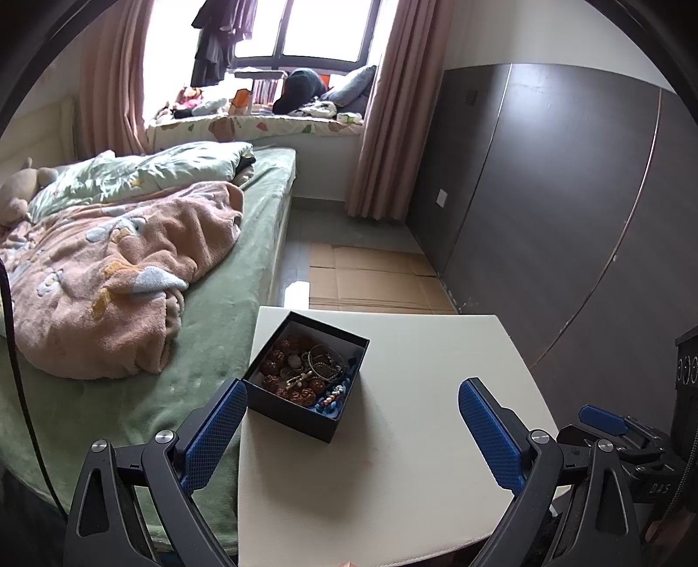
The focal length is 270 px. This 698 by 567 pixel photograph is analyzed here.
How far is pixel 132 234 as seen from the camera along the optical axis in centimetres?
35.4

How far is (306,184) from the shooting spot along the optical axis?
1657 millimetres

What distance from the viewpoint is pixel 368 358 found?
0.364 m

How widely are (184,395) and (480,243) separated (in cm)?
114.0

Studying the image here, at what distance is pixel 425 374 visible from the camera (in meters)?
0.359

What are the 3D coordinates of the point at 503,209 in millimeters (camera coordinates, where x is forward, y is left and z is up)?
(879, -593, 367)

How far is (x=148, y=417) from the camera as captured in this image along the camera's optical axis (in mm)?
226

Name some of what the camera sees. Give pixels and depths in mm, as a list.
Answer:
- dark wall panel (567,217): 582 mm
- bed (230,320): 370 mm
- open black box (306,377): 296 mm
- white table (415,436): 285 mm

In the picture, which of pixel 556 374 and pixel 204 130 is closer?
pixel 556 374

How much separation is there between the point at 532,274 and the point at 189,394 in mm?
954

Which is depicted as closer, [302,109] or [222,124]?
[222,124]

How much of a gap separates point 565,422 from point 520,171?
0.864 metres

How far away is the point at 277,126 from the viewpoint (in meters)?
1.357

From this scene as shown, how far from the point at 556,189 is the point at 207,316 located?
3.199 ft

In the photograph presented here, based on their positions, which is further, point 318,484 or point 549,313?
point 549,313

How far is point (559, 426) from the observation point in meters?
0.555

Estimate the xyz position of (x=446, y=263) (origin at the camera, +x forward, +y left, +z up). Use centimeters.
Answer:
(131.0, -49.1, 20.6)

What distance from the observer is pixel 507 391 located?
1.137 ft
